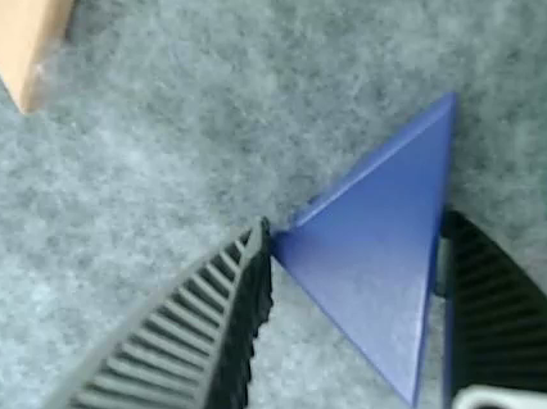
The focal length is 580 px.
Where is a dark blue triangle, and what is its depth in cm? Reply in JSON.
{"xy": [360, 248], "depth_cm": 11.3}
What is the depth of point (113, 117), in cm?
11.5
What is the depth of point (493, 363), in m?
0.086
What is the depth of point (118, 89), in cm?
11.3
